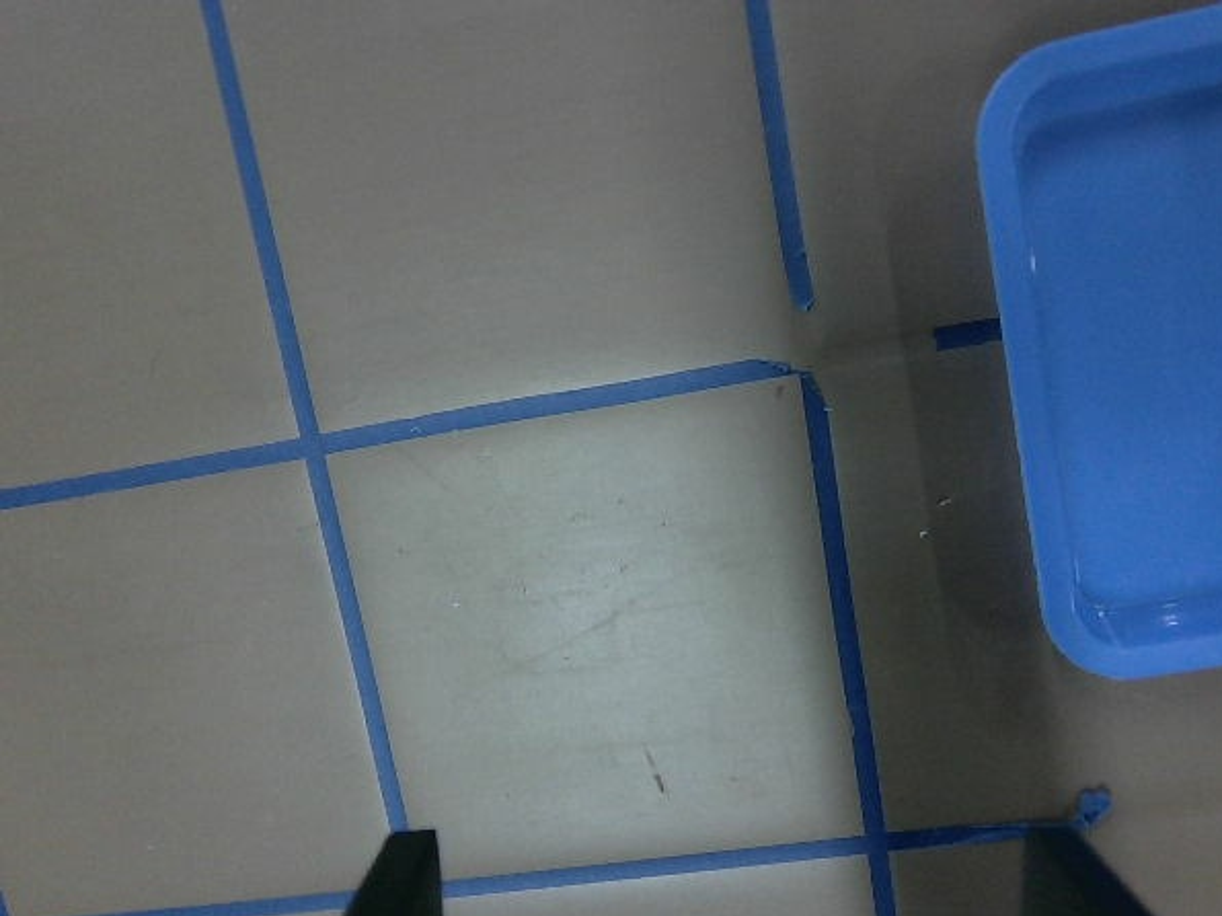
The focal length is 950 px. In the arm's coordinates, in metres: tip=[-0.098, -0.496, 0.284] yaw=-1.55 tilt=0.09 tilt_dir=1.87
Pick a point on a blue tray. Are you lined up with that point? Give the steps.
Blue tray: at (1147, 148)
Going straight down, the gripper lands at: (747, 532)
Error right in the image ≈ 0.170 m
Error up in the image ≈ 0.165 m
Image right, in the arm's axes = (cos(yaw), sin(yaw)) = (cos(-1.55), sin(-1.55)) = (0.021, -1.000)
Image up, in the arm's axes = (-sin(yaw), cos(yaw)) = (1.000, 0.021)
Move = error right × image right + error up × image up = 0.170 × (0.021, -1.000) + 0.165 × (1.000, 0.021) = (0.169, -0.167) m
Target = tip + move = (-0.098, -0.496) + (0.169, -0.167) = (0.071, -0.663) m
Length of the move = √(0.169² + (-0.167)²) = 0.238 m
Lined up (within 0.02 m)? 0.238 ≥ 0.02, so no
